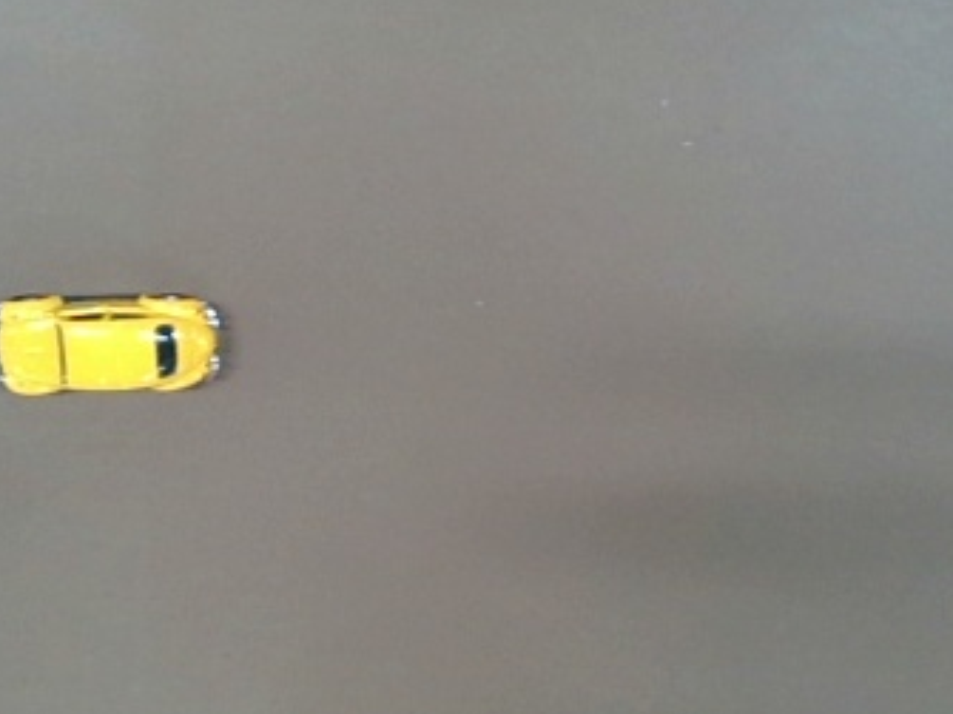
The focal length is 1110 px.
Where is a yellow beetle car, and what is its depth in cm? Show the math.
Position in the image: (58, 345)
Edge pixels: (104, 298), (106, 389)
Apparent size = sqrt((106 - 104)**2 + (389 - 298)**2) = 91 px
Real size ~ 4.4 cm
Depth = focal length * real size / apparent size = 1110 * 4.4 / 91 = 53.7 cm
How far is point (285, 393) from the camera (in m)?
0.553
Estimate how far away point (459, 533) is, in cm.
57.1
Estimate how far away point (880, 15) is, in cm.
51.3
